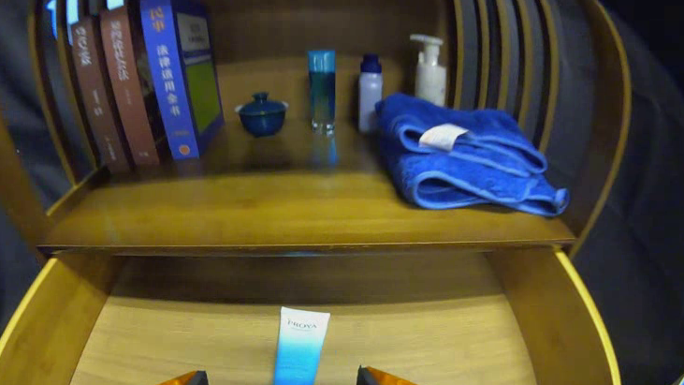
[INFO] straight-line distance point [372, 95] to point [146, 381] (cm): 47.9
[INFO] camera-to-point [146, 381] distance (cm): 18.3
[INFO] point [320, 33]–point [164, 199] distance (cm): 38.6
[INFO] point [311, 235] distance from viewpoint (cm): 21.4
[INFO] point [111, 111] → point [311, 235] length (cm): 29.7
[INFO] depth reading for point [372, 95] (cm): 42.0
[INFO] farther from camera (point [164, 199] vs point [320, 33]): point [320, 33]
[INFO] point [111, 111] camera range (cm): 28.1
